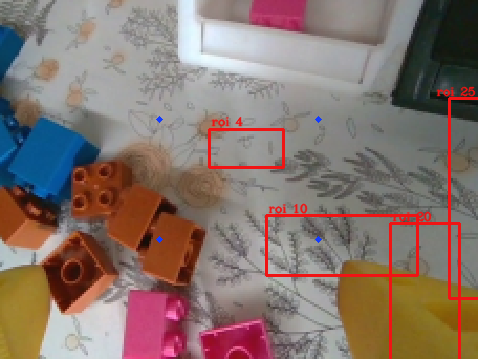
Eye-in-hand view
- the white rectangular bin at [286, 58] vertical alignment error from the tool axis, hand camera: Up by 1.8 cm
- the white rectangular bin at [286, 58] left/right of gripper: Right
